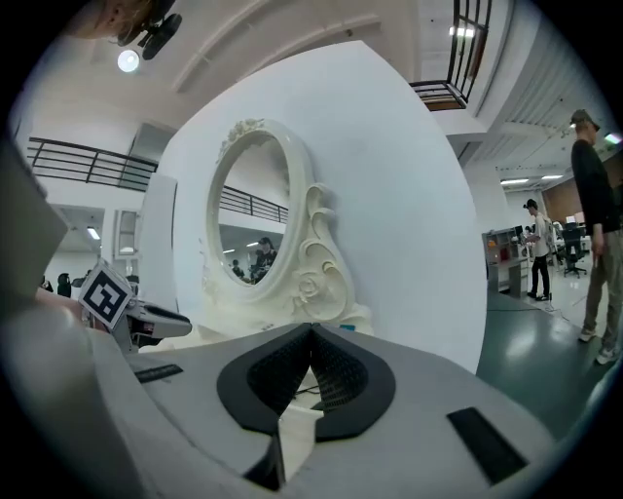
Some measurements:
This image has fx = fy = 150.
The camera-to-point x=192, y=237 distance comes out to 684 mm.
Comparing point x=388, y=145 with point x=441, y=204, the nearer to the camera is point x=441, y=204.
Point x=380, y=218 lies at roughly 316 mm from the camera.
